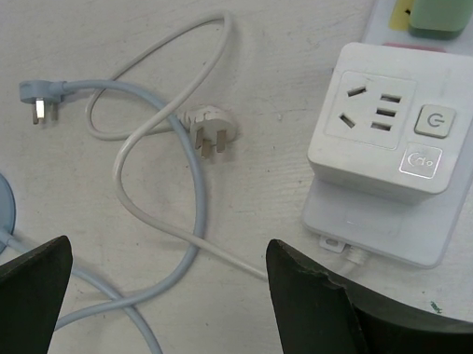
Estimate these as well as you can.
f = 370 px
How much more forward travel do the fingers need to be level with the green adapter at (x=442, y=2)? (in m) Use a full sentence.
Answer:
The remaining forward travel before the fingers are even with the green adapter at (x=442, y=2) is 0.103 m.
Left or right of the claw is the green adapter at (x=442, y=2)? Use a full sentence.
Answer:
In this image, the green adapter at (x=442, y=2) sits on the gripper's right.
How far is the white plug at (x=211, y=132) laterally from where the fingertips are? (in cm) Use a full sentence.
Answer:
Seen from the wrist camera, the white plug at (x=211, y=132) is offset from the fingertips by 2.6 cm to the right.
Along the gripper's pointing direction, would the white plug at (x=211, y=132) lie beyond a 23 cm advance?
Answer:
no
